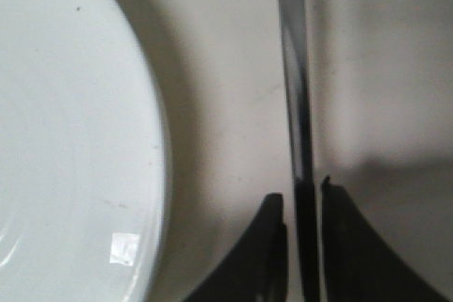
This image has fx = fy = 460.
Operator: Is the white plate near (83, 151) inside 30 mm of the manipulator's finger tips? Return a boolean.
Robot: False
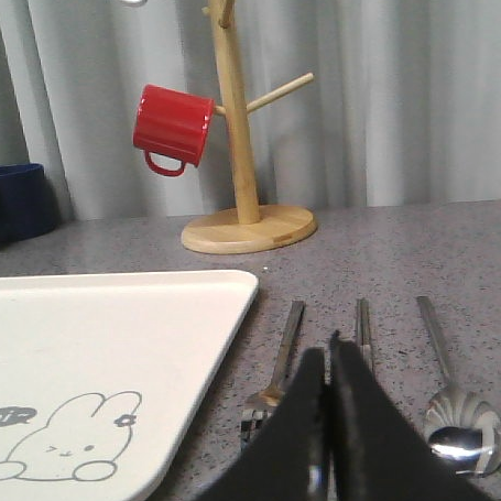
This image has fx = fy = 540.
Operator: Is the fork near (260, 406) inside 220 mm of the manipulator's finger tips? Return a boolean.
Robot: True
